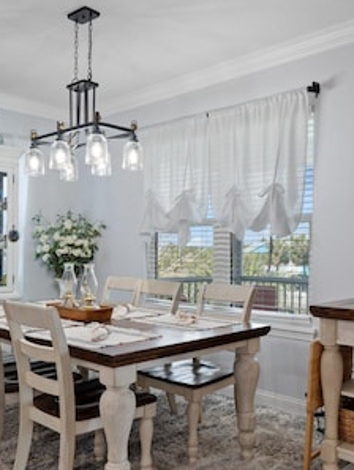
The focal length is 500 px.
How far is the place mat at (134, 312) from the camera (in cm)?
326.8
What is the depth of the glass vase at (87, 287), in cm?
311.9
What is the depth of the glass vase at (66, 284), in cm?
313.9
